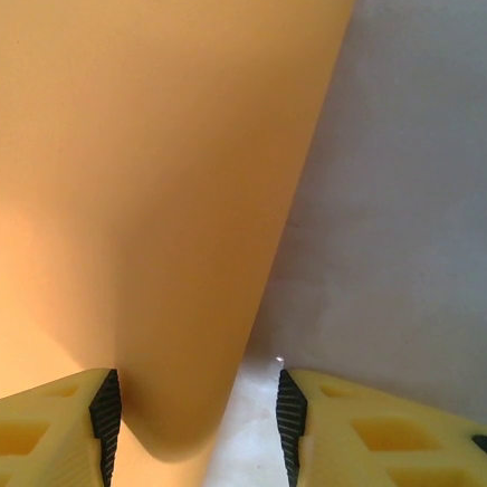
teleop check: sideways distance from claw to the paper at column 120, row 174? It's 0.7 in to the left.
How far away along the pointing direction is the paper from the gripper fingertips? I'd say 0.8 in.
